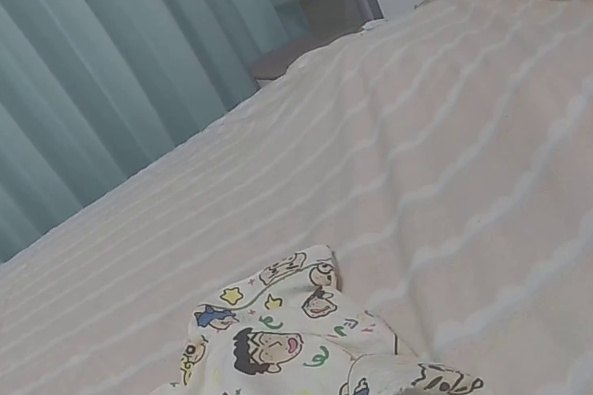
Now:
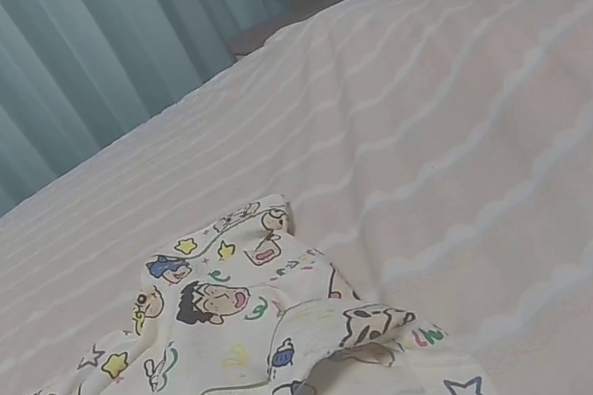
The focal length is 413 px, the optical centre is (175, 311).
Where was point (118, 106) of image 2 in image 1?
[142, 134]
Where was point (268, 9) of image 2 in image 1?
[288, 32]
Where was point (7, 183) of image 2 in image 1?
[32, 213]
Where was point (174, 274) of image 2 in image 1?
[221, 322]
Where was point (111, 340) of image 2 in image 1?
[159, 394]
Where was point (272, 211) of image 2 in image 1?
[320, 265]
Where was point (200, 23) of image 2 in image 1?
[221, 49]
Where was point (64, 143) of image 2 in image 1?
[89, 172]
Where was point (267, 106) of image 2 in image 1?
[300, 142]
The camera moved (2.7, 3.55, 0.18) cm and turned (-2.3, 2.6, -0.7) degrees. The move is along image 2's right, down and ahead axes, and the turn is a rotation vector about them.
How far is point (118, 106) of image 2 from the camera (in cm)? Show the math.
In image 1: (142, 134)
Lens distortion: too large to triangulate
Estimated depth ~ 131.1 cm
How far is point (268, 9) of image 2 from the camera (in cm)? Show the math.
In image 1: (288, 32)
Lens distortion: too large to triangulate
Estimated depth ~ 125.9 cm
